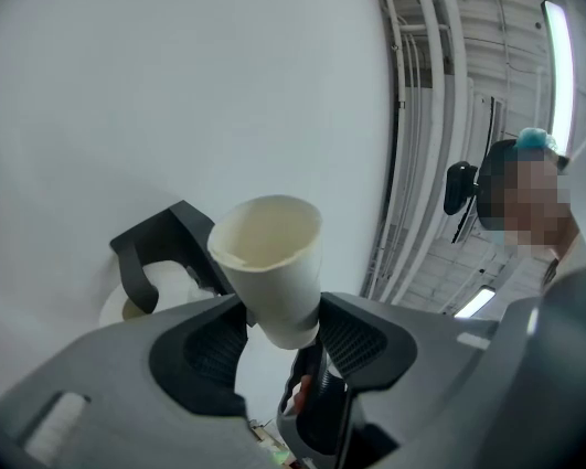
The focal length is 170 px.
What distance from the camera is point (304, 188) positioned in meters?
0.385

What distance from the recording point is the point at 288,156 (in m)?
0.308

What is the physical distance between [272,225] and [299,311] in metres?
0.044

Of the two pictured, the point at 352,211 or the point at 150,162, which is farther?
the point at 352,211

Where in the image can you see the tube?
(268, 260)

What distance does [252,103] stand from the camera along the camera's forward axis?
205 mm

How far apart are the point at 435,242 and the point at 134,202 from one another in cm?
247.5

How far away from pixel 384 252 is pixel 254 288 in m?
2.191

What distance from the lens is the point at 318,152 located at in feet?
1.273

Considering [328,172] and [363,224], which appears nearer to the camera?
[328,172]

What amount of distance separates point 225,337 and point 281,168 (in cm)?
29.2

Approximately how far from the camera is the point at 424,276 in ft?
6.759

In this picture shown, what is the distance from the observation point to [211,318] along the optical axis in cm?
6.4

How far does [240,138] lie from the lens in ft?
0.699

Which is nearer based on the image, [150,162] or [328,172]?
[150,162]

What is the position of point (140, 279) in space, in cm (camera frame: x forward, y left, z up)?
(10.2, 11.8, -3.9)

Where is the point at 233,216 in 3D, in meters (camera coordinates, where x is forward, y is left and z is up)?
(0.072, 0.027, 0.008)

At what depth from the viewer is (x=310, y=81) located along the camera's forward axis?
0.279 meters
